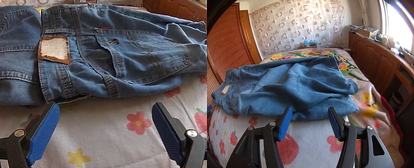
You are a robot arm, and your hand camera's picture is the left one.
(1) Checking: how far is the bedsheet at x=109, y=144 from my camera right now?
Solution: 16 cm
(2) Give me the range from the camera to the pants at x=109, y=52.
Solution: 23 cm
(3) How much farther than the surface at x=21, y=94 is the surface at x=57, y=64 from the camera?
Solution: 4 cm
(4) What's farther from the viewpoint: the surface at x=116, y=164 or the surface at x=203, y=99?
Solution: The surface at x=203, y=99
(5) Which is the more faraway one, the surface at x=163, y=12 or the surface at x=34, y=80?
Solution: The surface at x=163, y=12
